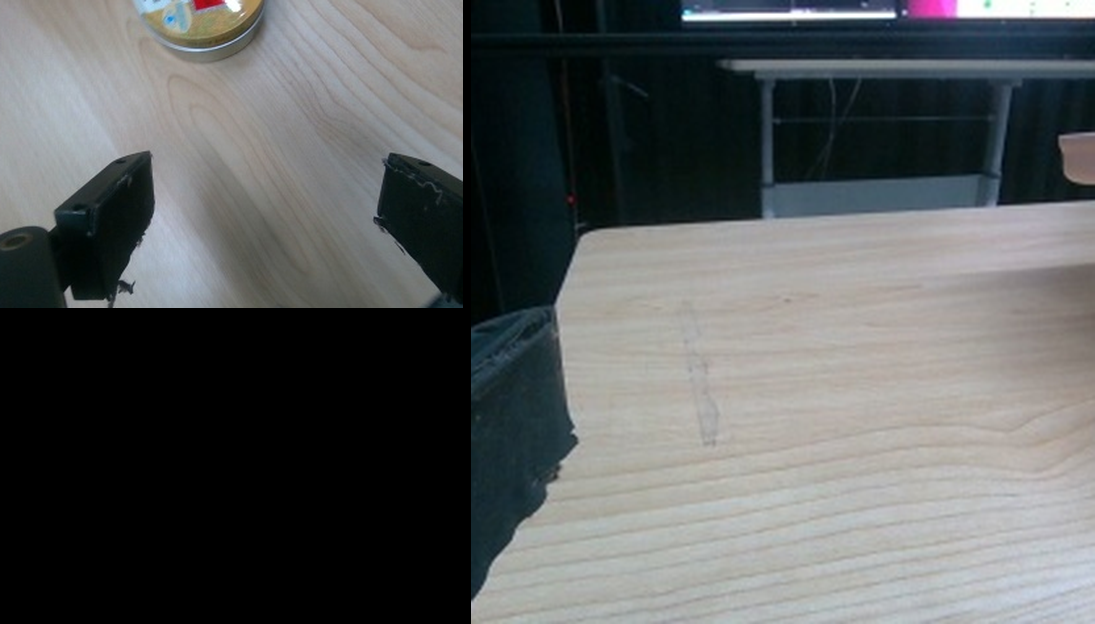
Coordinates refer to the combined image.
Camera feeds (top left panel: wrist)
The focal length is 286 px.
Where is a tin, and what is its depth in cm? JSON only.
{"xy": [199, 22], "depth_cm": 13.8}
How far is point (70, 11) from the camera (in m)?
0.171
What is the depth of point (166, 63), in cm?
16.3
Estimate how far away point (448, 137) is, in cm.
15.3
